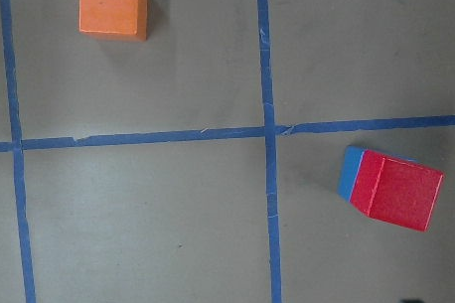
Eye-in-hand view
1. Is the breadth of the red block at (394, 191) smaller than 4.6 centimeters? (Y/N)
N.
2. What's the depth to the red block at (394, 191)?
I'd estimate 35.7 centimeters.
